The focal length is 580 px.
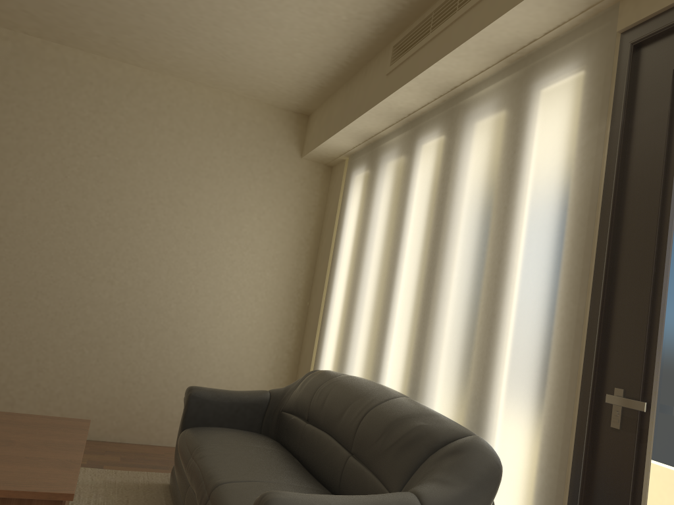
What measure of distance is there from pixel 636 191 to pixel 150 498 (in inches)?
121

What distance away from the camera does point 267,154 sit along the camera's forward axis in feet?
16.9

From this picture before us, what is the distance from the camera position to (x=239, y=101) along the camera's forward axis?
5081 mm

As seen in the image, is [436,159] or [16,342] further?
[16,342]

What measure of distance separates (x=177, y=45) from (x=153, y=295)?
195cm

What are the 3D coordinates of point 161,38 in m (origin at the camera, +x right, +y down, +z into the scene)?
(-1.26, -1.54, 4.19)

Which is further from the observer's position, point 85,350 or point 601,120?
point 85,350

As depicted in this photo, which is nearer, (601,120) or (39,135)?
(601,120)

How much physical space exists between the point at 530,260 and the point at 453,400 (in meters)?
0.78

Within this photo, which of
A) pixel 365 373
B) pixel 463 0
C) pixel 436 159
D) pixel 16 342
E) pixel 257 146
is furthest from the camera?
pixel 257 146

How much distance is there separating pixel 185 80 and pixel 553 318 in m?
3.82

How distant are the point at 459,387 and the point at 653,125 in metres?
1.39

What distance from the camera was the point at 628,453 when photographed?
186cm

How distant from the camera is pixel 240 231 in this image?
5019 mm

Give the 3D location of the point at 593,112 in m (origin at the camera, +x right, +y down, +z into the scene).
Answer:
(0.99, -0.54, 2.25)

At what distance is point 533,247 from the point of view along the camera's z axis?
95.7 inches

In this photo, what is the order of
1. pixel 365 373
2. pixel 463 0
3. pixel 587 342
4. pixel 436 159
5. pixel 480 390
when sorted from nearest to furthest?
1. pixel 587 342
2. pixel 480 390
3. pixel 463 0
4. pixel 436 159
5. pixel 365 373

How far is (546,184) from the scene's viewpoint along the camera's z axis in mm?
2432

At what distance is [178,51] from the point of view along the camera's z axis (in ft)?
14.3

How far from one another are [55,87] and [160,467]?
3.01m

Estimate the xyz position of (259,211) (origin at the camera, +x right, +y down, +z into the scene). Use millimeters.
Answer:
(-674, -359, 5088)

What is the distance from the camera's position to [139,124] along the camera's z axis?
15.7 ft

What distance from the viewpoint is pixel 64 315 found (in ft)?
14.8
